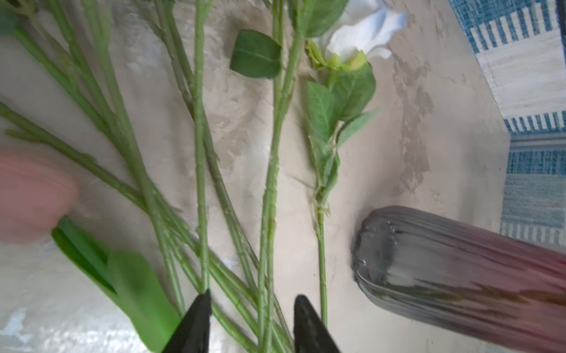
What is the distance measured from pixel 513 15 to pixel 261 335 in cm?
63.3

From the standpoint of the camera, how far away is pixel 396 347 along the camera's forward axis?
1.158 ft

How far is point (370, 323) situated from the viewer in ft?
1.01

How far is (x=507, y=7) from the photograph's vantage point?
0.47m

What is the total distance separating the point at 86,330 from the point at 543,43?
2.513 feet

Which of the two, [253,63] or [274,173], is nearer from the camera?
[253,63]

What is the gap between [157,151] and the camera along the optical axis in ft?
0.47

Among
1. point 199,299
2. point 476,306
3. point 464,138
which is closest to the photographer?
point 199,299

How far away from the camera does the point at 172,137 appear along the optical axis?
14.7 cm

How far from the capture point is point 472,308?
0.708 feet

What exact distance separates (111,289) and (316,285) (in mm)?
177

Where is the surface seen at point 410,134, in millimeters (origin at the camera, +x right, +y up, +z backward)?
(173, 55, -362)

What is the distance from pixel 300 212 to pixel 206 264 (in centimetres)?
10.0

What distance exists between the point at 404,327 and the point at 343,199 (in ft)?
0.74

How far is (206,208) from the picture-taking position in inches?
6.38

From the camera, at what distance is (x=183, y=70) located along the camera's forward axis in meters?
0.15

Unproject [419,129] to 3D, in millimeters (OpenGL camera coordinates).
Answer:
(192, 65, -379)

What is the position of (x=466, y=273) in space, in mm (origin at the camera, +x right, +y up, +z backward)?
(146, -72, -220)

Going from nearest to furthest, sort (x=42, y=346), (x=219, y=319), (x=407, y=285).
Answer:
(x=42, y=346) < (x=219, y=319) < (x=407, y=285)

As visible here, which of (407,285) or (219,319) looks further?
(407,285)

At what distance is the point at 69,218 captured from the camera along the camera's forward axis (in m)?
0.12

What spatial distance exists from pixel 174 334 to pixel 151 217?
0.09 metres

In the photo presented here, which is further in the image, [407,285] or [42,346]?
[407,285]
